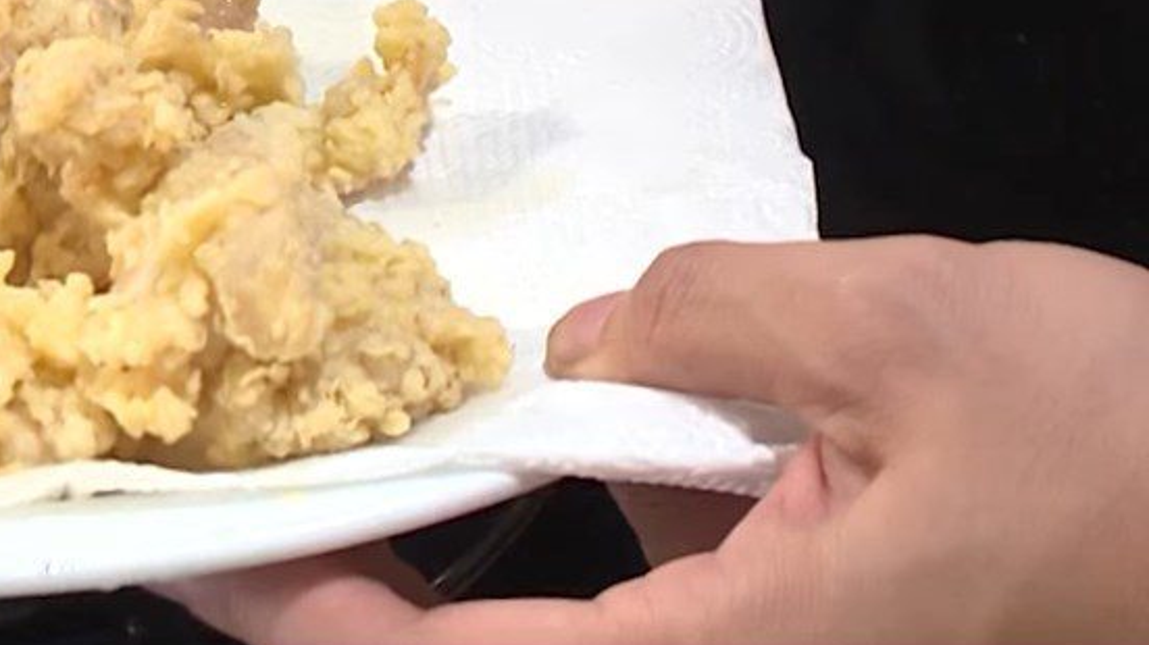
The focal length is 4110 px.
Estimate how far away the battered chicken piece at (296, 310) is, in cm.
49.5
